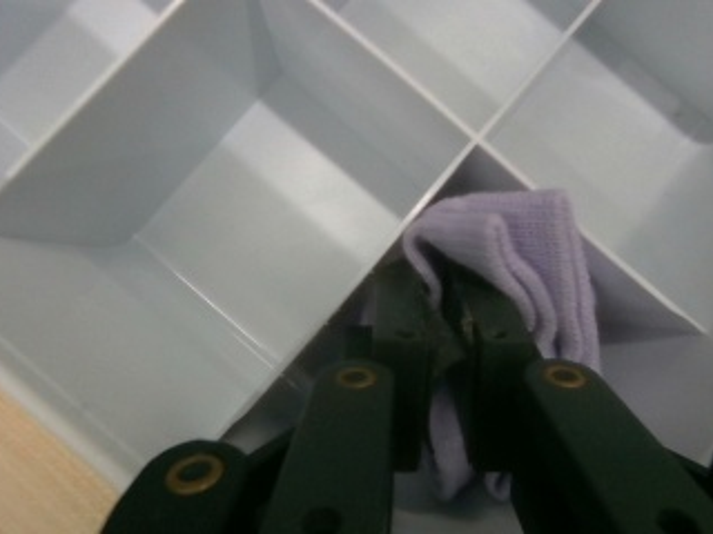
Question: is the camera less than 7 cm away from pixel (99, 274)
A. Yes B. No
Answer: B

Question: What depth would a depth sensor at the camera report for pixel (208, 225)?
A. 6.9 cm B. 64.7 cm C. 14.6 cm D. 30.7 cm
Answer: C

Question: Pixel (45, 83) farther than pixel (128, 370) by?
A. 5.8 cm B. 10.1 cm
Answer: A

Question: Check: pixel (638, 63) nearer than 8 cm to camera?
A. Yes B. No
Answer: B

